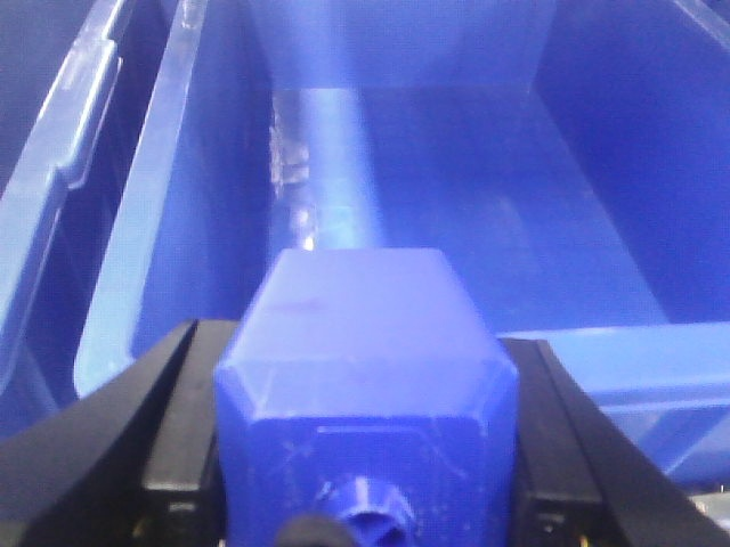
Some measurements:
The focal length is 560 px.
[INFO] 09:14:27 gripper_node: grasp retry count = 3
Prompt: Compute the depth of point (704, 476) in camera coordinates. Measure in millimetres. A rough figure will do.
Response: 309 mm.

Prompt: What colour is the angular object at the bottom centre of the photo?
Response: The angular object is blue.

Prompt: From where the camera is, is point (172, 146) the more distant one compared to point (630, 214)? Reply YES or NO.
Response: NO.

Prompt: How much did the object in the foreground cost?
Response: The photo can't tell us that.

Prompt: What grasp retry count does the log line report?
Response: 3 retries

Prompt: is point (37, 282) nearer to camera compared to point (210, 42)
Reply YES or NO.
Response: YES.

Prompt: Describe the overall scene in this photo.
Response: The view looks down at an open, straight-sided bin, with the edge of another one at the left. In the foreground, dark gripper parts appear on either side of a smooth, angular object near the bottom of the frame.

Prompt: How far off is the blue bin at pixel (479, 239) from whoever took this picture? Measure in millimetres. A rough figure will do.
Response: 461 mm.

